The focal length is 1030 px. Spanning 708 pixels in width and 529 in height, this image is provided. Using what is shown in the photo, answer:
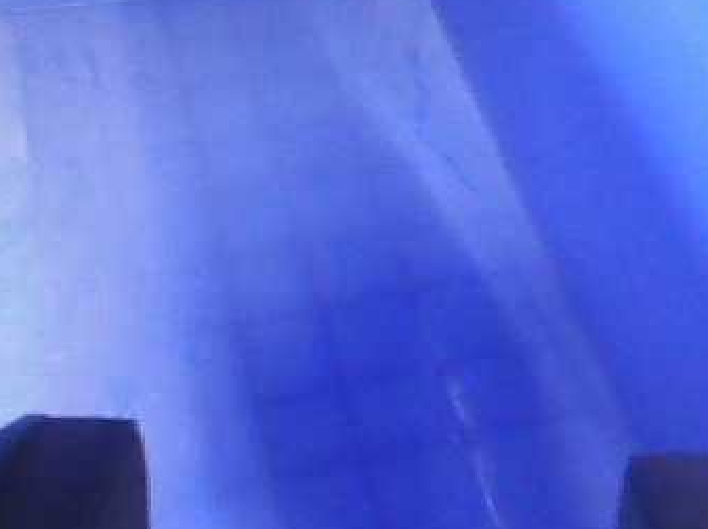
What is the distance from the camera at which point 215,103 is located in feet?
1.430

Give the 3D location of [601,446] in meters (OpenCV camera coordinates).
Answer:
(0.083, 0.061, 0.349)

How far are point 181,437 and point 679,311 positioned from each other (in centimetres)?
16.3

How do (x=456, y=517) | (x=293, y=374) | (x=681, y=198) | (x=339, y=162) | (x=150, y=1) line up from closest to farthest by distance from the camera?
1. (x=681, y=198)
2. (x=456, y=517)
3. (x=293, y=374)
4. (x=339, y=162)
5. (x=150, y=1)

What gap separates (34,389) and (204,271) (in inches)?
2.88

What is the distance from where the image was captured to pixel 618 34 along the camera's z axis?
0.309 m

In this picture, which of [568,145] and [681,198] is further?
[568,145]

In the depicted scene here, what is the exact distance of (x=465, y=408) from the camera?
357 millimetres

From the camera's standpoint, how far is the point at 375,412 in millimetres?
354

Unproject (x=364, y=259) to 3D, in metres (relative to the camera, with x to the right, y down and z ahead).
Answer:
(0.004, -0.002, 0.393)

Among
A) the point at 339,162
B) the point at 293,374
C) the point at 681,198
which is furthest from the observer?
the point at 339,162

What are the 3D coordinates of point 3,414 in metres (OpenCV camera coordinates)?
(-0.115, 0.049, 0.346)

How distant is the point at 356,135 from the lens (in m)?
0.431

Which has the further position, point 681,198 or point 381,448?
point 381,448

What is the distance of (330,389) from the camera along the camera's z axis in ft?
1.178

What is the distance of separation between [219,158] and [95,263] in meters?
0.068

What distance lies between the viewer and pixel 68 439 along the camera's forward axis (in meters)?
0.103

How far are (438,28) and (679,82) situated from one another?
19.7 cm

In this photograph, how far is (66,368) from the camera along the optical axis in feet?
1.171

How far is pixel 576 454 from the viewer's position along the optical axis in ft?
1.139

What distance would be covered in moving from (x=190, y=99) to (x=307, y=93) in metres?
0.049

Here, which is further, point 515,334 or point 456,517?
point 515,334

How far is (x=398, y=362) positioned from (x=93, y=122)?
0.533 feet
